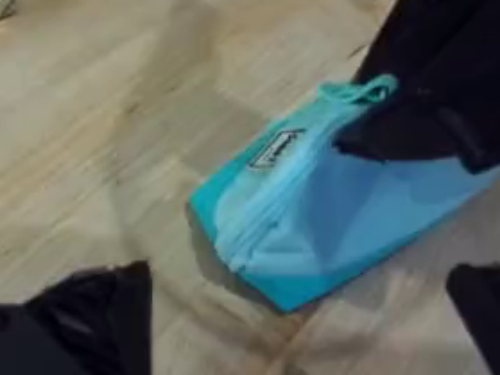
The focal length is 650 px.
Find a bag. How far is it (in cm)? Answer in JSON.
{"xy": [309, 212], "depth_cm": 27.7}
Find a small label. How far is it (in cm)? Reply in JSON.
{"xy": [264, 160], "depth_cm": 30.8}
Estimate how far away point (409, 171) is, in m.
0.300
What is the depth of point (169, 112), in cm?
36.6
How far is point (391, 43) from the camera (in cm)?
26.3
